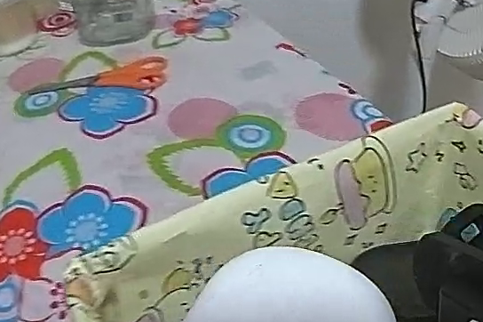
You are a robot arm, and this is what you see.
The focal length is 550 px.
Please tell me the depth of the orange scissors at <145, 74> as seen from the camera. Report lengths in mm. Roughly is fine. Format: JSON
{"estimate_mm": 456}
